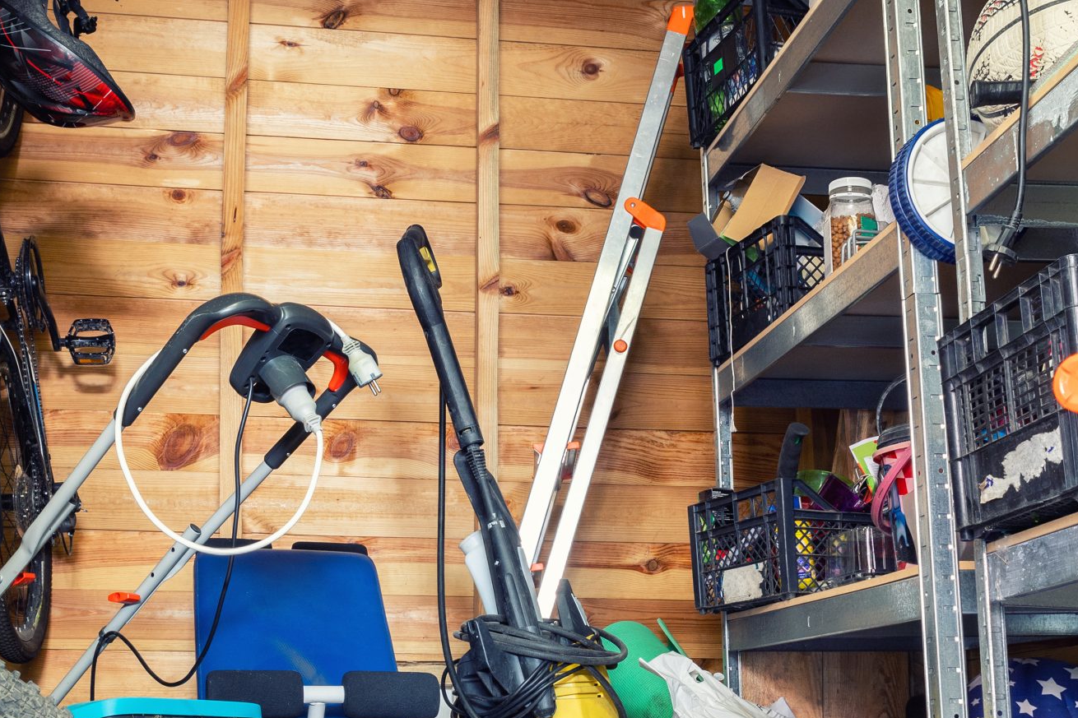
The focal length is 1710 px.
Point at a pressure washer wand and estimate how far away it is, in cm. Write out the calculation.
Location: (468, 439)
Edge pixels: (409, 229), (527, 628)
Apparent span = √((527 − 409)² + (628 − 229)²) = 416 px
True span ≈ 74.7 cm
Distance from the camera = focal length × true span / apparent span = 1710 × 74.7 / 416 = 307.1 cm
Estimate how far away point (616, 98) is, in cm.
405.9
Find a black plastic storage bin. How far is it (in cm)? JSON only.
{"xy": [1022, 405], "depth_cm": 223.5}
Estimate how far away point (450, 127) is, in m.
3.992
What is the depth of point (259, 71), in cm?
393.6
